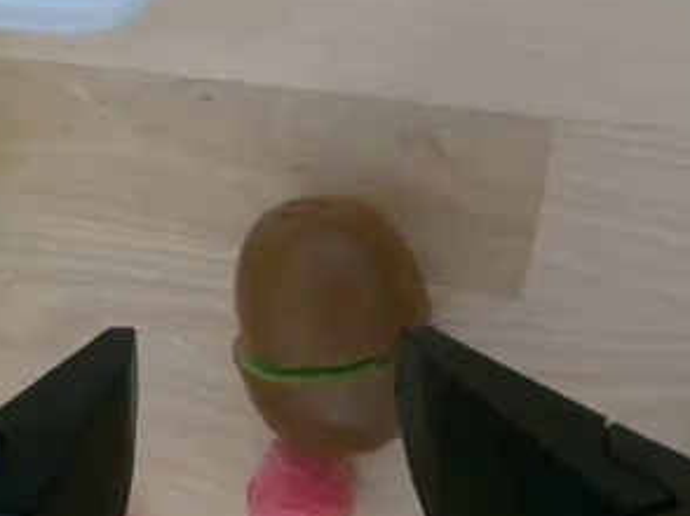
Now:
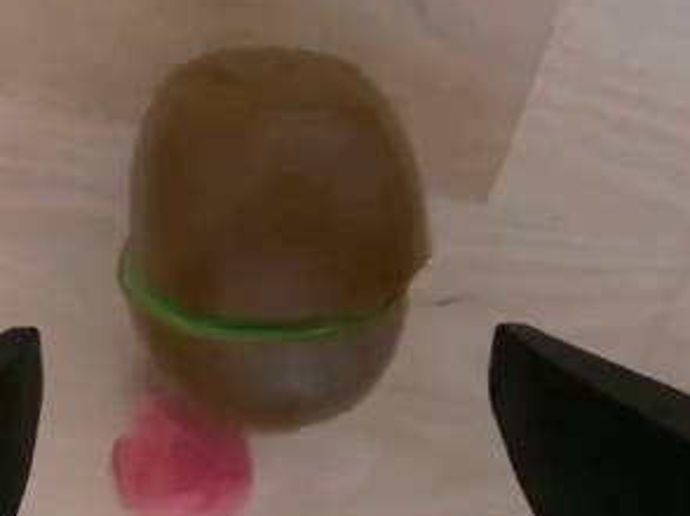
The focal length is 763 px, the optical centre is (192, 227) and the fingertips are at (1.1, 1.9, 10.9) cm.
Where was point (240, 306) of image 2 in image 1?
[295, 359]
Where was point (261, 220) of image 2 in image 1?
[303, 302]
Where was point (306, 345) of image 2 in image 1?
[339, 385]
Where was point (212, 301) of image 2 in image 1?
[278, 357]
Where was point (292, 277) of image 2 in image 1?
[326, 338]
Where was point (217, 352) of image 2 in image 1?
[284, 391]
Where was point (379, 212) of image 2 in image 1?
[378, 294]
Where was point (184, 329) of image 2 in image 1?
[264, 377]
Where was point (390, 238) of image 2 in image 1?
[388, 310]
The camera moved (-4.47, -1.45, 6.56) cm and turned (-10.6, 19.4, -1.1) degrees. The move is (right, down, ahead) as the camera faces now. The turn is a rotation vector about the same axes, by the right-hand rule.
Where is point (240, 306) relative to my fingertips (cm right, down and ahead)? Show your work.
Same point in image 1: (295, 359)
Lens distortion: small
With the camera's turn undone = (295, 359) rotated by (10.6, -19.4, 1.1) degrees = (32, 215)
Parallax in x = 32 - 240 = -208 px
Pixels from centre = 32 - 192 = -160 px
Depth = (focal length * move right - pixels from centre * move ahead) / parallax = (763 * (-4.47) - (-160) * 6.56) / (-208) = (-3410.61 - (-1049.6)) / (-208) = -2361.01 / (-208) = 11.4 cm
Right of the camera = (x - centre x) * depth / focal length = (240 - 192) * 11.4 / 763 = 0.7 cm
Down from the camera = (y - centre y) * depth / focal length = (306 - 227) * 11.4 / 763 = 1.2 cm
Offset = (right, down, depth) - fingertips = (0.7, 1.2, 11.4) - (1.1, 1.9, 10.9) = (-0.4, -0.7, 0.5) cm
Would the fingertips close on that exact spot? maybe
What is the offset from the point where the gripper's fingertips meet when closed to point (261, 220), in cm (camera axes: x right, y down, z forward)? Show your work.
Same point in image 1: (303, 302)
Lens distortion: small
With the camera's turn undone = (303, 302) rotated by (10.6, -19.4, 1.1) degrees = (41, 159)
Parallax in x = 41 - 261 = -220 px
Pixels from centre = 41 - 192 = -151 px
Depth = (focal length * move right - pixels from centre * move ahead) / parallax = (763 * (-4.47) - (-151) * 6.56) / (-220) = (-3410.61 - (-990.56)) / (-220) = -2420.05 / (-220) = 11.0 cm
Right of the camera = (x - centre x) * depth / focal length = (261 - 192) * 11.0 / 763 = 1.0 cm
Down from the camera = (y - centre y) * depth / focal length = (220 - 227) * 11.0 / 763 = -0.1 cm
Offset = (right, down, depth) - fingertips = (1.0, -0.1, 11.0) - (1.1, 1.9, 10.9) = (-0.1, -2.0, 0.1) cm
Would the fingertips close on that exact spot? no
